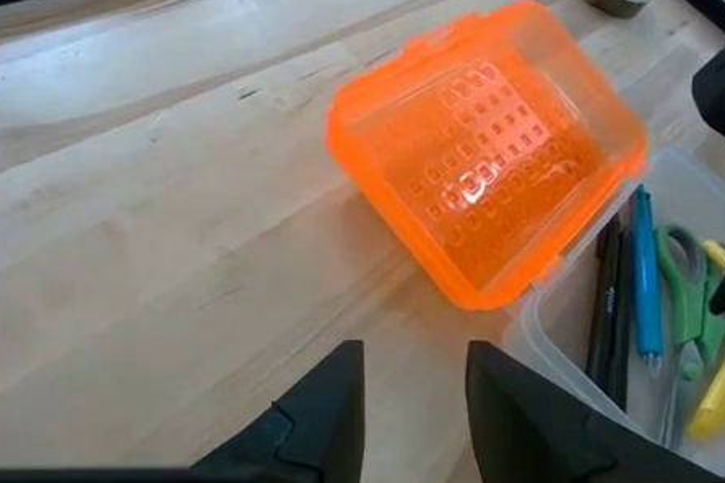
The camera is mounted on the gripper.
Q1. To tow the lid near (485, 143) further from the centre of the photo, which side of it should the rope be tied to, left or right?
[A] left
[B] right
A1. [B] right

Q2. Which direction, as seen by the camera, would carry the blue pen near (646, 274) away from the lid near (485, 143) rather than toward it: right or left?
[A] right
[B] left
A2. [A] right

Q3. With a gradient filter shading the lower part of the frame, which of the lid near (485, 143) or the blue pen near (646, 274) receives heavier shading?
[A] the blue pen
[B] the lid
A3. [A] the blue pen

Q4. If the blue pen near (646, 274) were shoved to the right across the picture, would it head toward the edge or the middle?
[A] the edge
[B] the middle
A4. [A] the edge

